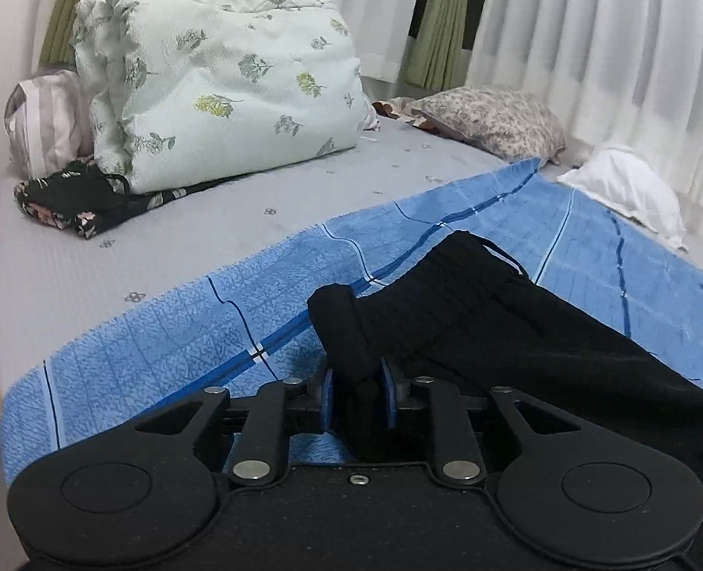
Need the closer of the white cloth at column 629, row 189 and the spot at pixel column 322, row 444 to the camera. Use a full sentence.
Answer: Of the white cloth at column 629, row 189 and the spot at pixel column 322, row 444, the one in front from the camera's view is the spot at pixel column 322, row 444.
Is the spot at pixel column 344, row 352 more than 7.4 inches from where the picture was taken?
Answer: No.
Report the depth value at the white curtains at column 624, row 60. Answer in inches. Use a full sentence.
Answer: Measured from the camera, the white curtains at column 624, row 60 is 37.0 inches away.
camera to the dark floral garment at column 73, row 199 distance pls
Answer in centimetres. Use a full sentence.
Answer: The camera sees the dark floral garment at column 73, row 199 at a depth of 25.1 centimetres.
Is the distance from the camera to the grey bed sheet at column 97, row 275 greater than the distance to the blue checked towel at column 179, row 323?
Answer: Yes.
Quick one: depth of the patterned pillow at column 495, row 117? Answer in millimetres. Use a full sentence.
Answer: The patterned pillow at column 495, row 117 appears at a camera distance of 887 millimetres.
